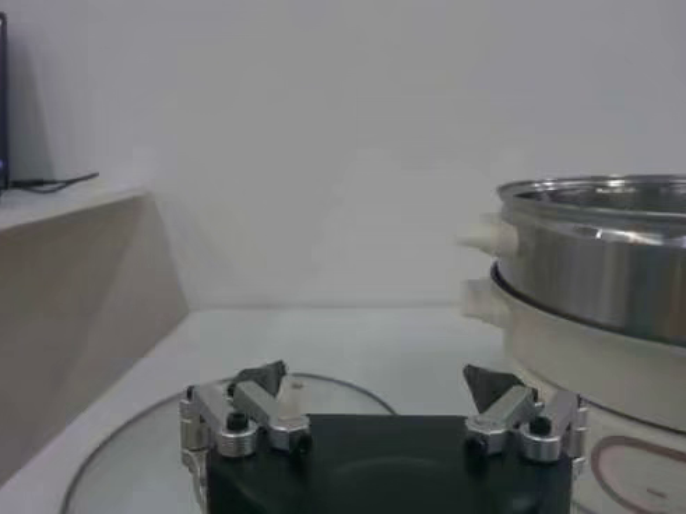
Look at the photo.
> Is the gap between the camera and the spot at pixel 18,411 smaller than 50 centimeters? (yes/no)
No.
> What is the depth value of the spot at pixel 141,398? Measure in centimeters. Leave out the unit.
51.9
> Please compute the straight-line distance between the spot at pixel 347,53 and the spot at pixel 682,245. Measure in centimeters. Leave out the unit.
53.4
